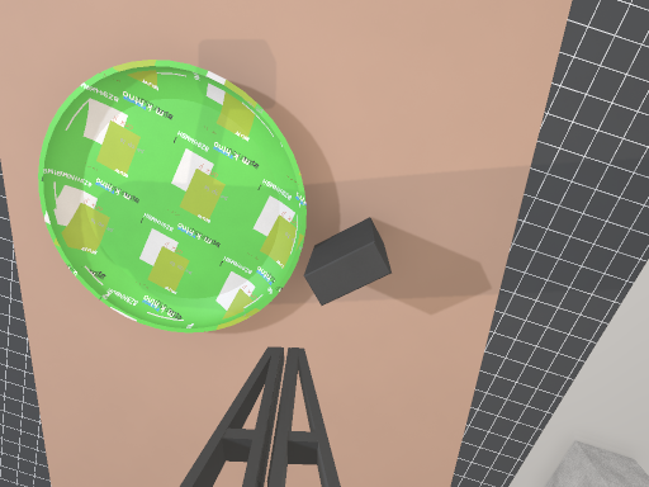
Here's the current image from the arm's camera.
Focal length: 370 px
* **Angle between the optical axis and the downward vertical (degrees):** 17 degrees
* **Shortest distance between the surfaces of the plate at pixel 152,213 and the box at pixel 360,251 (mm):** 7 millimetres
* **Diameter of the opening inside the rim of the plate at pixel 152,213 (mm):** 164 millimetres
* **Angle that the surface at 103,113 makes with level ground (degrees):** 29 degrees
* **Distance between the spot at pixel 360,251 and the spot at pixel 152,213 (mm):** 148 millimetres
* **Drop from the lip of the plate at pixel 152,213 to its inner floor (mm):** 14 millimetres
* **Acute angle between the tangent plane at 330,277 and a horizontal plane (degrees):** 0 degrees
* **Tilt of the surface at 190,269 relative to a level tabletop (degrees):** 0 degrees
